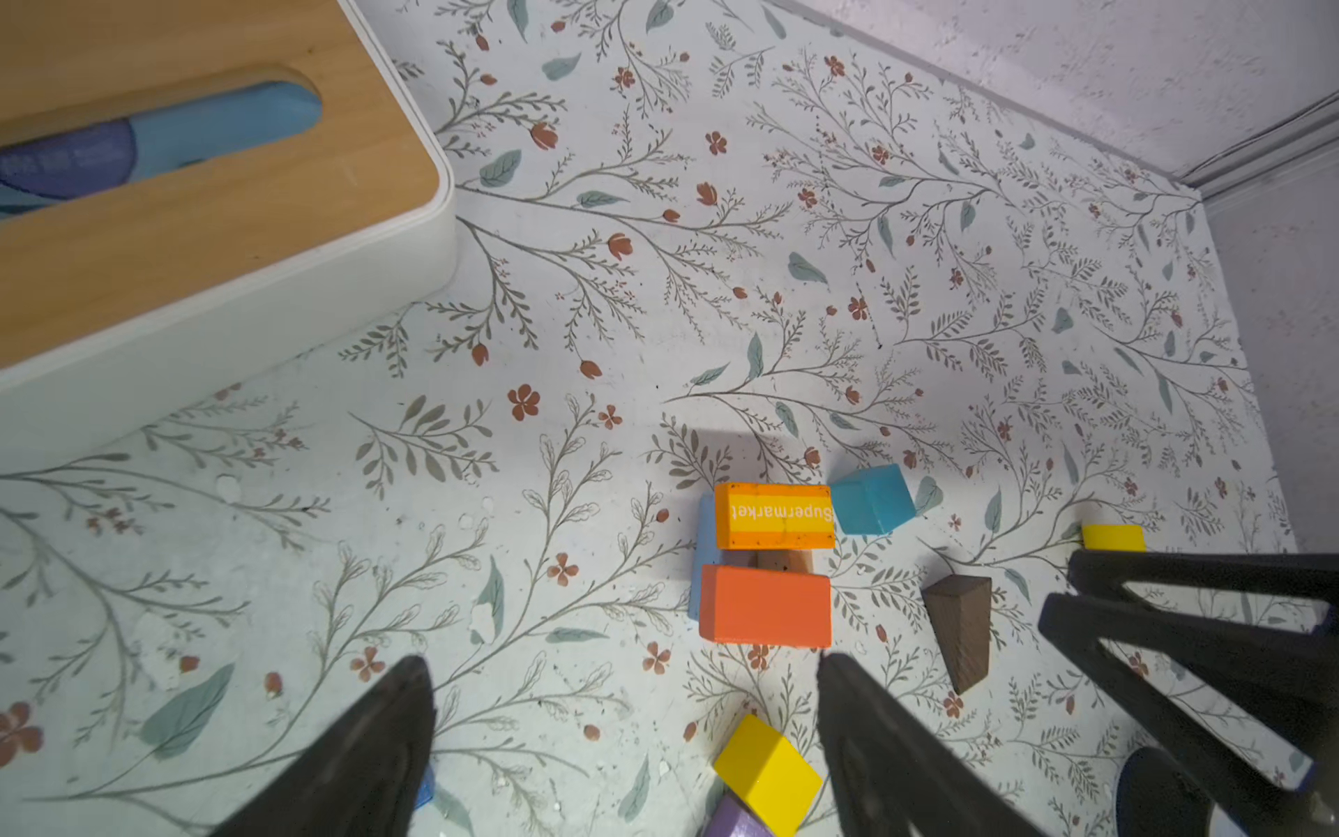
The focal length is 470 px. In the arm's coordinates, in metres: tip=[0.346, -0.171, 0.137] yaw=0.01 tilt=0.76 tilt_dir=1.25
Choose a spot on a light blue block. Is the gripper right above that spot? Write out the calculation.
Light blue block: at (708, 532)
Going straight down, the gripper lands at: (539, 603)
Gap right in the picture ~ 0.082 m
Gap up in the picture ~ 0.030 m
Picture right, in the arm's axes = (cos(yaw), sin(yaw)) = (cos(0.01), sin(0.01)) = (1.000, 0.010)
Picture up, in the arm's axes = (-sin(yaw), cos(yaw)) = (-0.010, 1.000)
Move = gap right * picture right + gap up * picture up = 0.082 * (1.000, 0.010) + 0.030 * (-0.010, 1.000) = (0.082, 0.031) m
Target = tip + move = (0.346, -0.171) + (0.082, 0.031) = (0.428, -0.140) m
Distance to move = sqrt(0.082**2 + 0.031**2) = 0.088 m
Lined up (within 0.02 m)? 0.088 >= 0.02, so no
